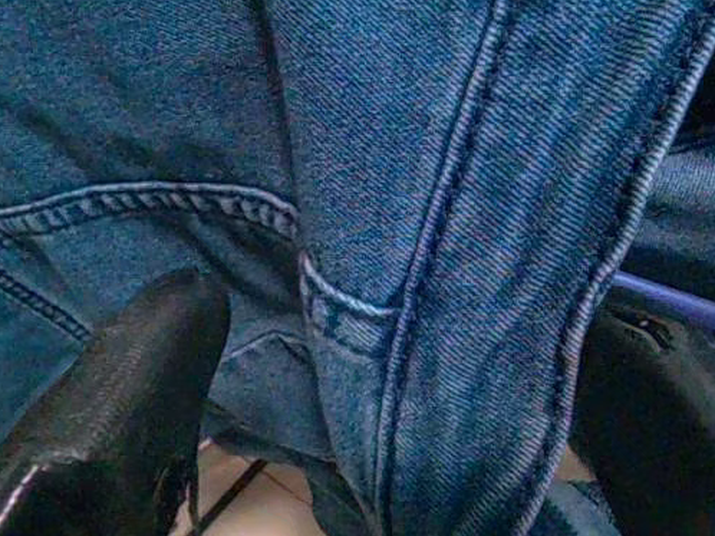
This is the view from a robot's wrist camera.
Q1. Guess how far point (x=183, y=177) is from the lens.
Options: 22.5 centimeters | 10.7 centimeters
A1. 10.7 centimeters

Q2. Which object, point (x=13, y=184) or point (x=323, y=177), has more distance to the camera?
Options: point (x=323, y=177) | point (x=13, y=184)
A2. point (x=13, y=184)

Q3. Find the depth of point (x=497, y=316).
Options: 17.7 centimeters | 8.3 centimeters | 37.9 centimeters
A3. 8.3 centimeters

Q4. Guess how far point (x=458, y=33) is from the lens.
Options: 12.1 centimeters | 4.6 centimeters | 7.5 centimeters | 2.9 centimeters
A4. 7.5 centimeters

